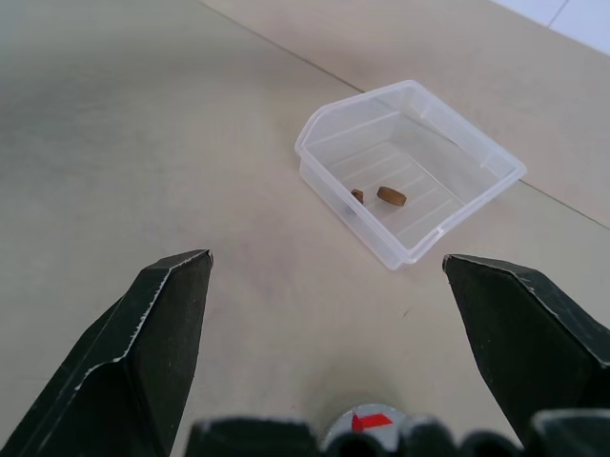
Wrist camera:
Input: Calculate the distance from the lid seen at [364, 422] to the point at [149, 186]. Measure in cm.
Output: ~17.7cm.
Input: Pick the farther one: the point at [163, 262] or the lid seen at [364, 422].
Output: The lid seen at [364, 422].
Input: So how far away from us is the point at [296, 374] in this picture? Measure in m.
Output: ~0.179m.
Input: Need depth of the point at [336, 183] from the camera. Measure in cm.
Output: ~23.5cm.
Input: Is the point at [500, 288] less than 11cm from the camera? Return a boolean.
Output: True
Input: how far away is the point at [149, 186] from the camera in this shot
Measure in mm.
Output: ~230mm.
